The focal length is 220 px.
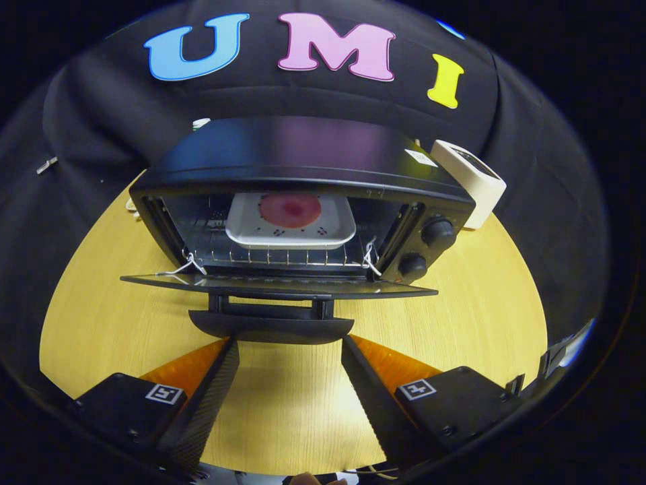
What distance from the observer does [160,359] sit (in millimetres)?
150

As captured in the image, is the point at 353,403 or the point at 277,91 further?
the point at 277,91

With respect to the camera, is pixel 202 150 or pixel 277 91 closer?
pixel 202 150

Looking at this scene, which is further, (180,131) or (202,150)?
(180,131)

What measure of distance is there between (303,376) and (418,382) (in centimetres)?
14.0

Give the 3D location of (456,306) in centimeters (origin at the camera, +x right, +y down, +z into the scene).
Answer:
(18.4, 9.5, 24.7)

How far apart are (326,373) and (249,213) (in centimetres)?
23.3

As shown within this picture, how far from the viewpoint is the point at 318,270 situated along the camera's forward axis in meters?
0.233

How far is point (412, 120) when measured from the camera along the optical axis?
594mm

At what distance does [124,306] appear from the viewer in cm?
18.1

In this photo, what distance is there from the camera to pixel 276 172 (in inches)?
5.35

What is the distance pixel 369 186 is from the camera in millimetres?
139

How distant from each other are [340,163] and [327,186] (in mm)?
36

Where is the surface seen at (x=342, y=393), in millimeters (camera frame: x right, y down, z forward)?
(25, 161, 160)

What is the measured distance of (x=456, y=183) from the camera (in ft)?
0.566

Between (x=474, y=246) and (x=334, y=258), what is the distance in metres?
0.295

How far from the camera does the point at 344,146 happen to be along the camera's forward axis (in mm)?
184
